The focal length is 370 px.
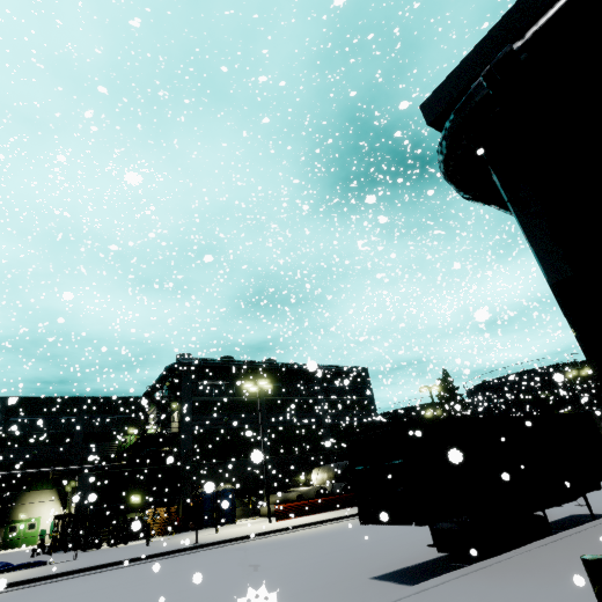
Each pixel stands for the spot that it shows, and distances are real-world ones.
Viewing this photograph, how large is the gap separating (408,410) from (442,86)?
64822 millimetres

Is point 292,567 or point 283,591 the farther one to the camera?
point 292,567

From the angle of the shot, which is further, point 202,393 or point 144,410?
point 144,410

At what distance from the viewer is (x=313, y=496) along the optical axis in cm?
3216

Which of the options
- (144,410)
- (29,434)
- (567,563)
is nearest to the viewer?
(567,563)

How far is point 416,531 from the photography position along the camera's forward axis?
642 inches

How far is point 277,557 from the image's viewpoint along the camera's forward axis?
14546 millimetres

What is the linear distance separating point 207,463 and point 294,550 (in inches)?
820

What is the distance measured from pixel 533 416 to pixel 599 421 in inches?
1786

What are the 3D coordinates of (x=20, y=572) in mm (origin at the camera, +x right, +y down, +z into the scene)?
(-13678, 13244, 17554)

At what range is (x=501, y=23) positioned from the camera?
8.20 meters

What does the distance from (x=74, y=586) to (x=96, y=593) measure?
8.77 feet

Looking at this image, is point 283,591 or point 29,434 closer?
point 283,591

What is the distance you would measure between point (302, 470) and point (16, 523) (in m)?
29.5

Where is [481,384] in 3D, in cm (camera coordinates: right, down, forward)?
(2633, 1250, 5584)

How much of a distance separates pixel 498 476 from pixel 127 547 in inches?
960

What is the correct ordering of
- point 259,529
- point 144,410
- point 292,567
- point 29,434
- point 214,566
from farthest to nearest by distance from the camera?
point 144,410 → point 29,434 → point 259,529 → point 214,566 → point 292,567

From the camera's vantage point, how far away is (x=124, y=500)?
29411 mm

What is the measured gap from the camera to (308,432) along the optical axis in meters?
41.2

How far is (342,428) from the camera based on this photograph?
4200cm

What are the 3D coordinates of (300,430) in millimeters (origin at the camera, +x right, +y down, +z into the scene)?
(-174, 14270, 40795)

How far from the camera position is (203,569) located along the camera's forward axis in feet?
46.3

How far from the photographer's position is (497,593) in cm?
686
